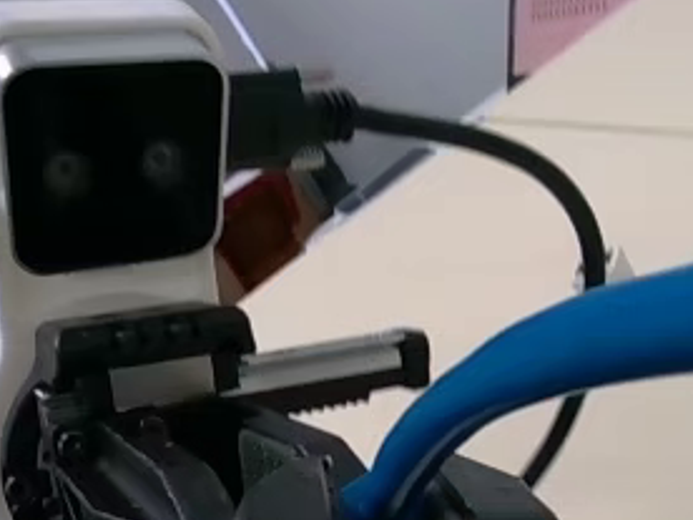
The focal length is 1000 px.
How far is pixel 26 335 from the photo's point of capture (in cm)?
17.8

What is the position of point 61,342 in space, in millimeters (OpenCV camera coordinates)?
(-49, 14, 167)

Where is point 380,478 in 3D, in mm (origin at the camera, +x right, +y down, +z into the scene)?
(3, 19, 83)

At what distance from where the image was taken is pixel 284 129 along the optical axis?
19.7 cm

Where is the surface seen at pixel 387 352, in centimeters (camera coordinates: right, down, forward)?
(0.8, 1.9, 19.6)

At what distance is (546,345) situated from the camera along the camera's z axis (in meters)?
0.066

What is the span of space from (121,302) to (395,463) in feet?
0.369

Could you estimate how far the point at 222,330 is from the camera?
0.590ft

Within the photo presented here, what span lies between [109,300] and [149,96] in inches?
1.48

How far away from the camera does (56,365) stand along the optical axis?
0.166 m

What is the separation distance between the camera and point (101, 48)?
0.169 meters

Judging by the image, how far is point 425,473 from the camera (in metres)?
0.079

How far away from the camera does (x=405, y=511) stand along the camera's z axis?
0.084 meters

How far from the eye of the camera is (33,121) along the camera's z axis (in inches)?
6.54
